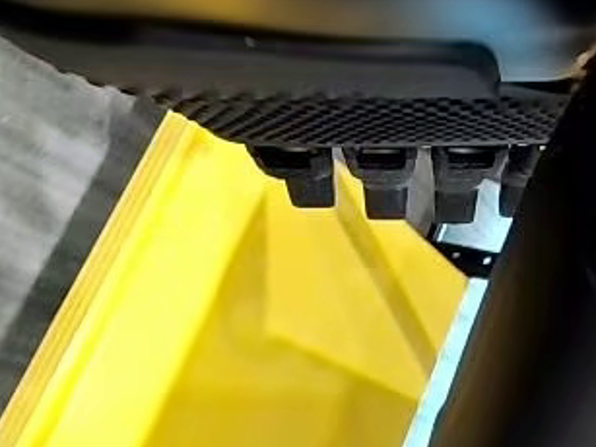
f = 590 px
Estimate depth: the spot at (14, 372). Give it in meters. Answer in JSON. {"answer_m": 0.70}
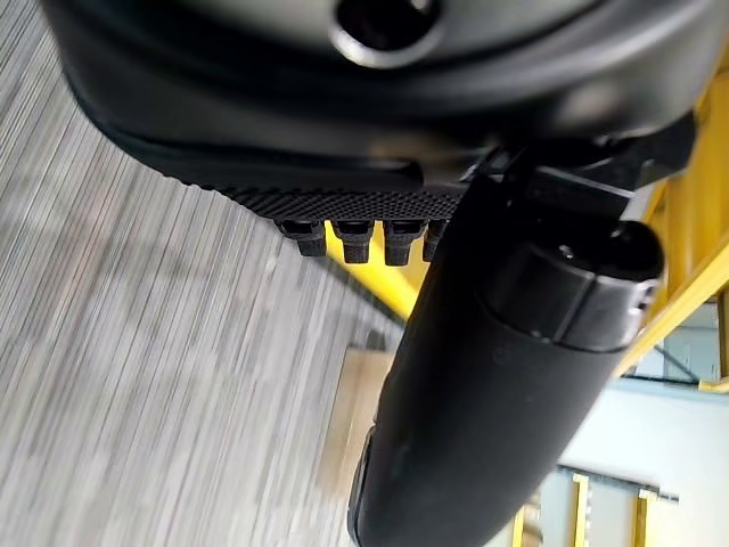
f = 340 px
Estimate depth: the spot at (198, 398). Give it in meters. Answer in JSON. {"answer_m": 0.81}
